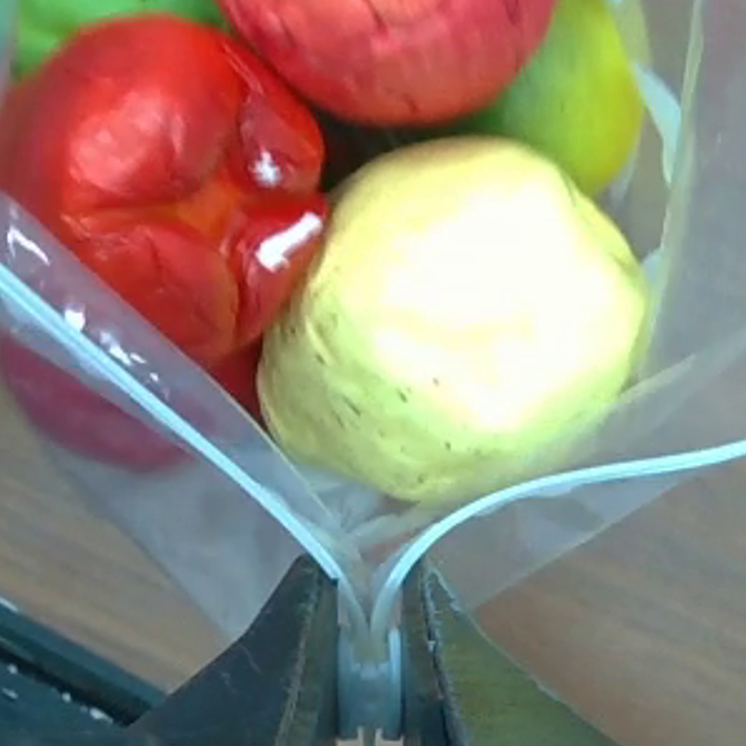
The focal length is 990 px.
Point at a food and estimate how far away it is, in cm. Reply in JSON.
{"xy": [456, 336], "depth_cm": 18.0}
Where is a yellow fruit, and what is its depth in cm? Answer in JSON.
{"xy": [574, 106], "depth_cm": 20.5}
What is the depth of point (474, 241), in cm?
18.0
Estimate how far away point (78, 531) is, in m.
0.36
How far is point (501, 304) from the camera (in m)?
0.18
